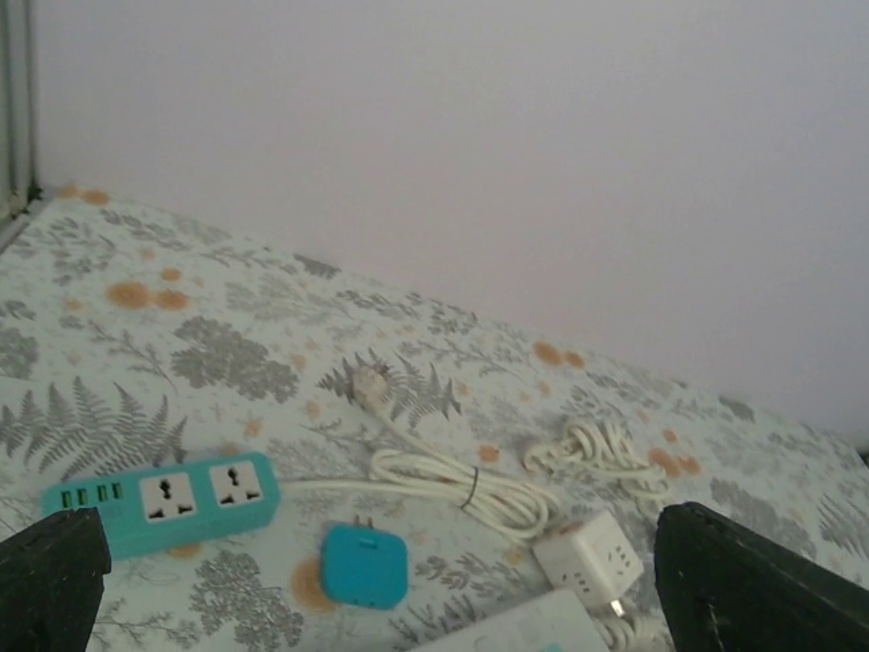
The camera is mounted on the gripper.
Is a right pan the correct fix for the plug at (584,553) being off-centre? Answer: yes
In a per-half count of items, which half's total, left or right, does the plug add to? Answer: right
